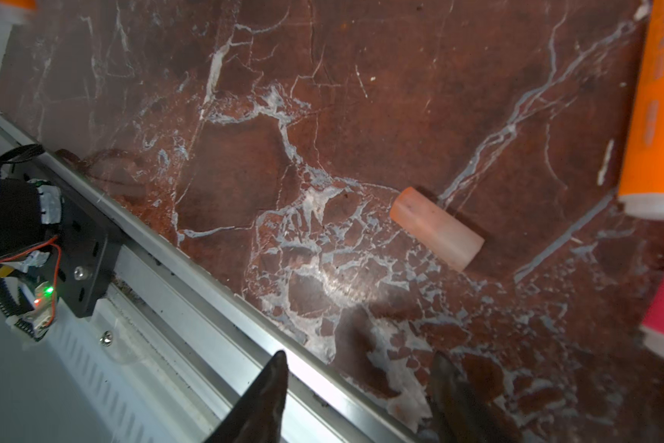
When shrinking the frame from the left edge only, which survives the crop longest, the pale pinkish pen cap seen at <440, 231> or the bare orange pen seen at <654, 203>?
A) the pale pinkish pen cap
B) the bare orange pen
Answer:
B)
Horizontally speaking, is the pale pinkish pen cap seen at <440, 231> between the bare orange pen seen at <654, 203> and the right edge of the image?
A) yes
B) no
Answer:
B)
